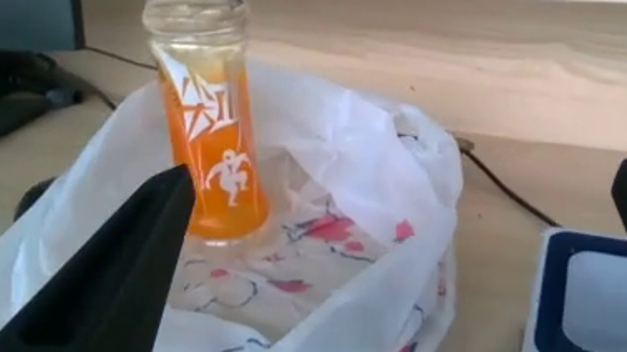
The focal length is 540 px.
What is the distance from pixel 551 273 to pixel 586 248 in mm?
30

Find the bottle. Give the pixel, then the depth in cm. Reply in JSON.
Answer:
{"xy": [208, 103], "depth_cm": 36.3}

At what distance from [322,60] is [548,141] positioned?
26.6 cm

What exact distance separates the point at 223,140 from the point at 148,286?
0.285 m

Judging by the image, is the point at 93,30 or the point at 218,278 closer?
the point at 218,278

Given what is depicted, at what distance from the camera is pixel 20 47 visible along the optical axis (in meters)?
0.587

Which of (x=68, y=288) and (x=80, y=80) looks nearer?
(x=68, y=288)

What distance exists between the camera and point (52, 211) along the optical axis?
1.141 feet

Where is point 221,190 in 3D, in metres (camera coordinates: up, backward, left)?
(-0.011, -0.390, 0.064)

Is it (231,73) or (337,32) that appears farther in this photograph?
(337,32)

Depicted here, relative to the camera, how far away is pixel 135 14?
27.65 inches

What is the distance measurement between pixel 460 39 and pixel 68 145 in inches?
17.16

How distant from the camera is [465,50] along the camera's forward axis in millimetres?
564

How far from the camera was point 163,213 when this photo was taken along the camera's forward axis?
10.6 centimetres

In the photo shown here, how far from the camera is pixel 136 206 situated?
0.345 ft

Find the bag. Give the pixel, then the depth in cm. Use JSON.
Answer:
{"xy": [319, 284], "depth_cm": 37.4}

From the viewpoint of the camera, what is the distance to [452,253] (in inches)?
13.62

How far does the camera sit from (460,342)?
1.024ft

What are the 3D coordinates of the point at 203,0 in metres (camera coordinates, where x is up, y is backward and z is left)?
(0.105, -0.345, 0.066)
